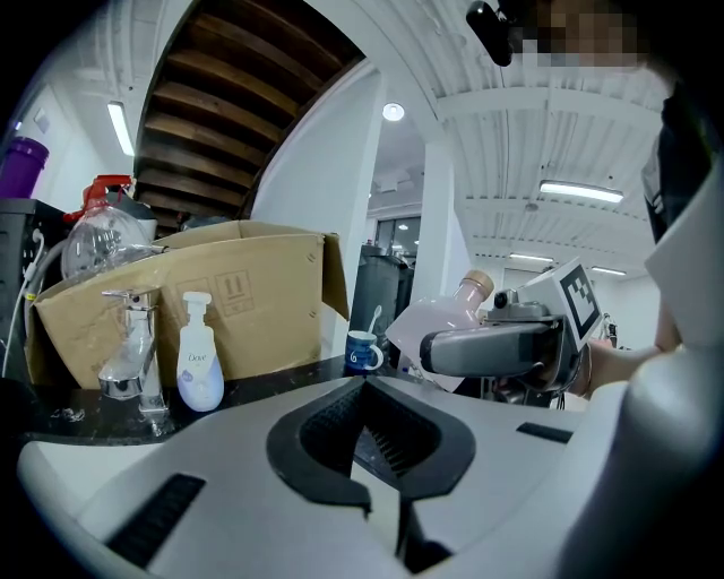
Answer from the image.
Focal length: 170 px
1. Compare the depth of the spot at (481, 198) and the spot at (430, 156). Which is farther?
spot at (481, 198)
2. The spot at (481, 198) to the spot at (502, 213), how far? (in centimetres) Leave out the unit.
67.1
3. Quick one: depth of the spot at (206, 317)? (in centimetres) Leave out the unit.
20.7
